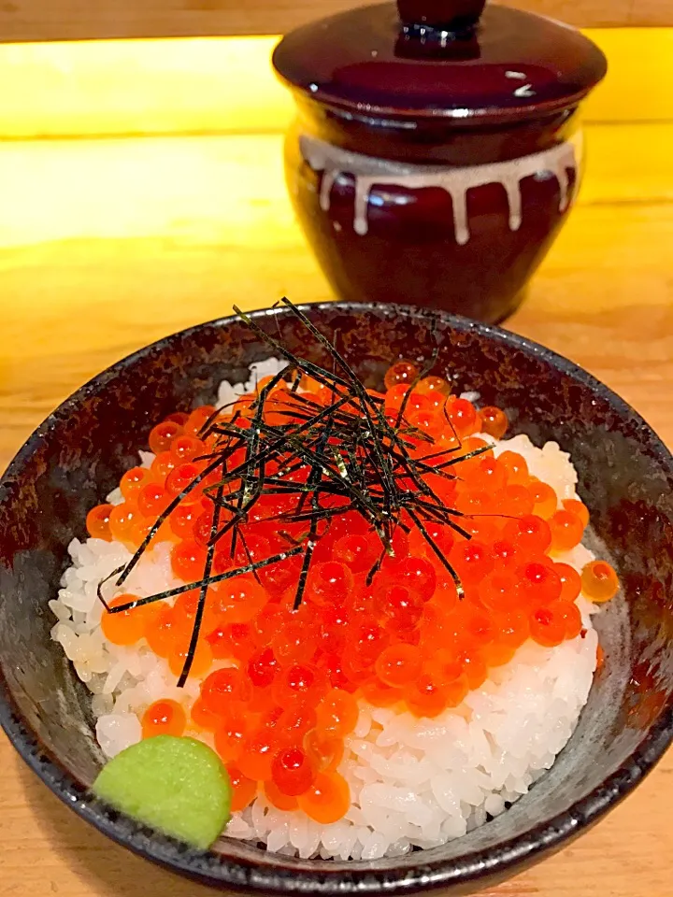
How about the orange fish roe at [349, 591], does it exceed 5 centimeters across?
Yes.
How wide do my fingers need to spread to hold the white rice at [386, 740] (cm)?
8.5
Ignore everything else; how wide is the green wasabi (cm)?
2.0
Give your best guess for how wide the seaweed garnish is. In cm, please.
7.1
